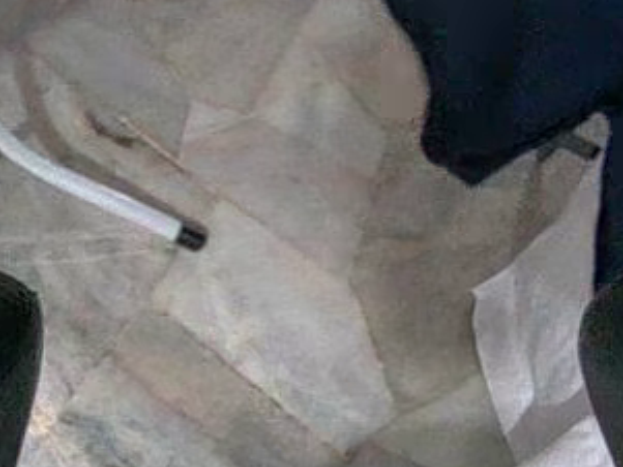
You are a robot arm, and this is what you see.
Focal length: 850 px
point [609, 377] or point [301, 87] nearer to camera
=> Point [609, 377].
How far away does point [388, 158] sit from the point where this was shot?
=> Approximately 991 mm.
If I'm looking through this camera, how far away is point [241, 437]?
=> Approximately 797 mm.
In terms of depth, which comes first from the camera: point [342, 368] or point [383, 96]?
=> Point [342, 368].
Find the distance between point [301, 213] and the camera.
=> Approximately 942 mm.
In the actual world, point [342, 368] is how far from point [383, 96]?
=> Approximately 365 mm.
